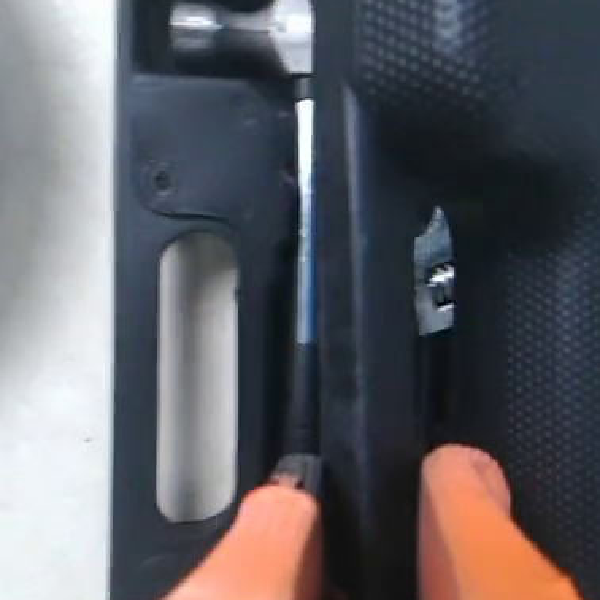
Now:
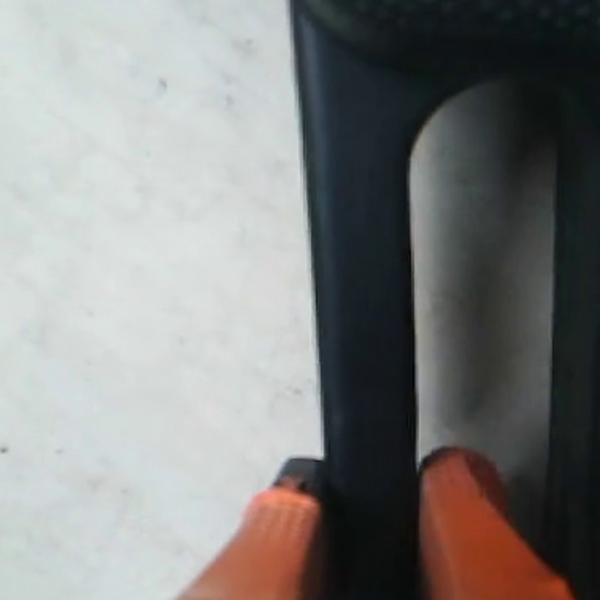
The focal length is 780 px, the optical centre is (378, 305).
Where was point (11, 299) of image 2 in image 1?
[102, 336]
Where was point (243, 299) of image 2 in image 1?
[222, 351]
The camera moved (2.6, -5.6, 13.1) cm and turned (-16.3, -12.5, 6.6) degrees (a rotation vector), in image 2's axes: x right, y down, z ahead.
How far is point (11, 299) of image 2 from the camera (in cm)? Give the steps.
Same point in image 1: (102, 336)
Lens distortion: small
Corrected for the turn = (102, 336) rotated by (16.3, 12.5, -6.6) degrees = (271, 136)
Parallax in x = 271 - 11 = 260 px
Pixels from centre = 271 - 378 = -107 px
Depth = (focal length * move right - pixels from centre * move ahead) / parallax = (780 * 2.6 - (-107) * 13.1) / 260 = (2028 - (-1401.7)) / 260 = 3429.7 / 260 = 13.2 cm
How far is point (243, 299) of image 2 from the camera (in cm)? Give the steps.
Same point in image 1: (222, 351)
Lens distortion: small
Corrected for the turn = (222, 351) rotated by (16.3, 12.5, -6.6) degrees = (387, 135)
Parallax in y = 135 - 299 = -164 px
Pixels from centre = 135 - 305 = -170 px
Depth = (focal length * move down - pixels from centre * move ahead) / parallax = (780 * (-5.6) - (-170) * 13.1) / (-164) = (-4368 - (-2227)) / (-164) = -2141 / (-164) = 13.1 cm
